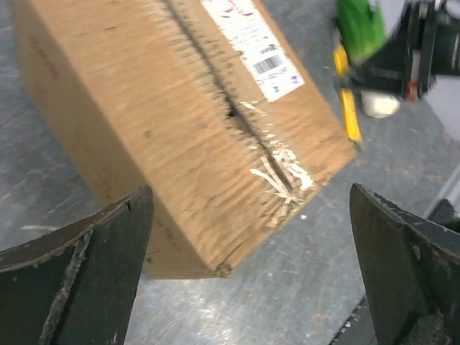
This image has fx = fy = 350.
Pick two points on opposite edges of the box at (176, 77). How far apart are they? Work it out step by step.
Real span ~ 24.2 cm
Endpoints: (65, 149), (270, 17)
Apparent span = sqrt((270 - 65)**2 + (149 - 17)**2) = 244 px
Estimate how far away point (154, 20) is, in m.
0.270
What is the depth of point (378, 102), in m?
0.619
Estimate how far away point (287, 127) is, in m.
0.303
